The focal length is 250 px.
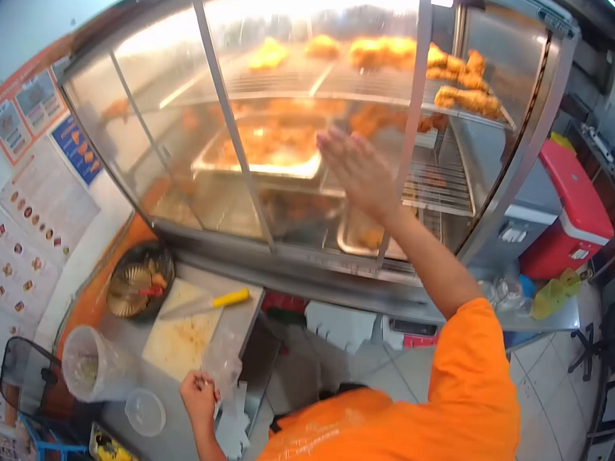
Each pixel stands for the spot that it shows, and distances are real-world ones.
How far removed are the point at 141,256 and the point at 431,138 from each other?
4.185 ft

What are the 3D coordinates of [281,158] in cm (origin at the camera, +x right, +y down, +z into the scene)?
(-6.8, -19.1, 63.9)

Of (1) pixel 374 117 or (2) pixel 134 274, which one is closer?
(1) pixel 374 117

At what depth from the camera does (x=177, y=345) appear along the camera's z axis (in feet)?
2.299

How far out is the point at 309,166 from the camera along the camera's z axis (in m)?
0.515

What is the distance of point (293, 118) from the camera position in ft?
2.190

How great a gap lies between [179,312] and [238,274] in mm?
267

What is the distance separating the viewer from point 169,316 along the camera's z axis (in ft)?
2.520

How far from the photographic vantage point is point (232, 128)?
395 millimetres

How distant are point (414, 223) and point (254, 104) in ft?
2.052

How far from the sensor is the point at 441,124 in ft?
2.093

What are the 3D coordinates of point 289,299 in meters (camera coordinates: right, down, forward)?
(-0.105, 0.404, 1.428)

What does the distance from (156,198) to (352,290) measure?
0.881 metres

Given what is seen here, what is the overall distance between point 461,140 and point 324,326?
103.4cm

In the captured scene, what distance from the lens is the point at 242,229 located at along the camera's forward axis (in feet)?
2.541

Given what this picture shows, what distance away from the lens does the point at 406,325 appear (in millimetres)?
1272

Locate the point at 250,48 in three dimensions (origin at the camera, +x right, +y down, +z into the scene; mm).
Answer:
(-136, -439, 475)

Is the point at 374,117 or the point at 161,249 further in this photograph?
the point at 161,249

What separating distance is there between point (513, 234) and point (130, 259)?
142.3cm

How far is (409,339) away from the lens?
1234 millimetres
